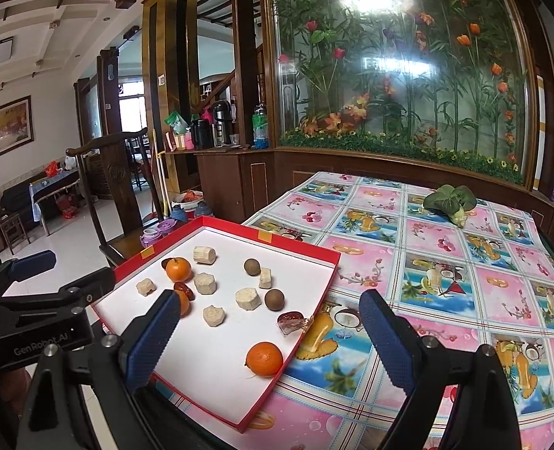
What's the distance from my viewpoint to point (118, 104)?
Looks like 2.618 metres.
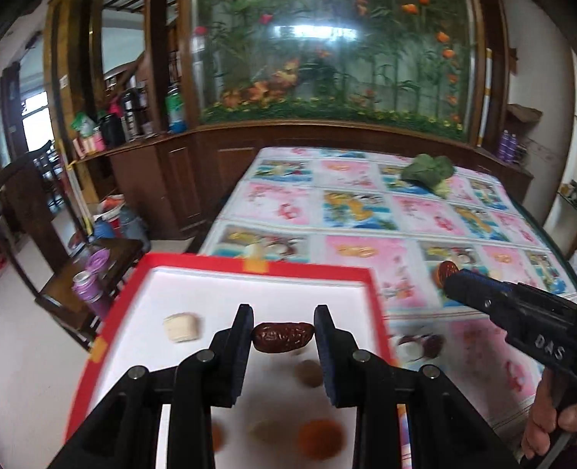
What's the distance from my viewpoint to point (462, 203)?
Looks like 0.440 metres.
